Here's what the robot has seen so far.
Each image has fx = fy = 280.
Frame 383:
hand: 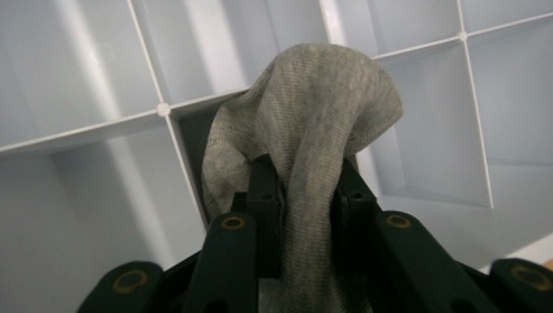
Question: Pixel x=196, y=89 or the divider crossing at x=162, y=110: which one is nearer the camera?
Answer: divider crossing at x=162, y=110

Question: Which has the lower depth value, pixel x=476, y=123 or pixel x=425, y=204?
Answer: pixel x=476, y=123

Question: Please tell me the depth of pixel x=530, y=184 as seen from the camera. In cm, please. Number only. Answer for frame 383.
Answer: 13.5

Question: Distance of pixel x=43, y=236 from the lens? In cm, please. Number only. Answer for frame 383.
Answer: 12.7

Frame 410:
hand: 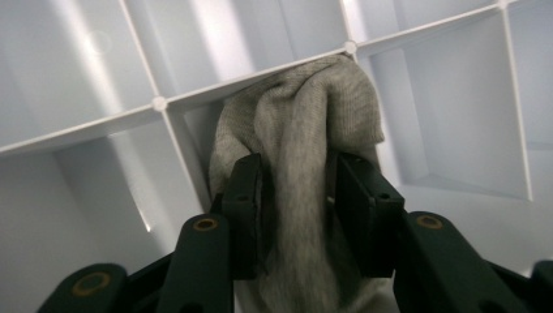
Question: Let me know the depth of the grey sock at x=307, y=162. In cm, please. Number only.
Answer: 7.7

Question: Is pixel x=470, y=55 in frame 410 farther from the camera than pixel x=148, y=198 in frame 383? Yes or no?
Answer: No

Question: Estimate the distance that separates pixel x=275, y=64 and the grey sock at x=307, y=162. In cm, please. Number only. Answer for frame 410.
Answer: 7.3

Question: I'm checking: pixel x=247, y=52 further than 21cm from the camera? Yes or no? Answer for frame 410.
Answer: No

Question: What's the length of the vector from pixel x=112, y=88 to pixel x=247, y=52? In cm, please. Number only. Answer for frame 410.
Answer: 6.0

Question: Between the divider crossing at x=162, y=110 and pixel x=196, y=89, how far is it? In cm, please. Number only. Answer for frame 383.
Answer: 5.6

